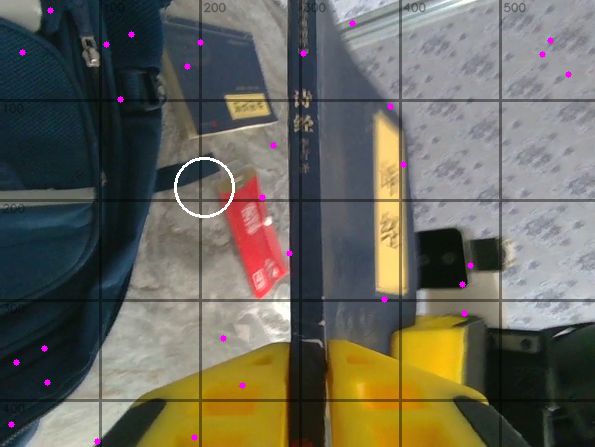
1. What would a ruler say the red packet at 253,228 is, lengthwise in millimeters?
162 millimeters
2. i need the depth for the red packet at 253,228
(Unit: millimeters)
480 millimeters
